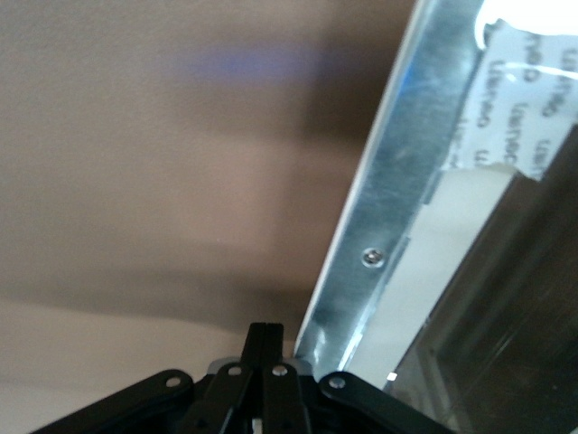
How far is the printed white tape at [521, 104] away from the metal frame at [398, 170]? About 3.1 cm, straight-line.
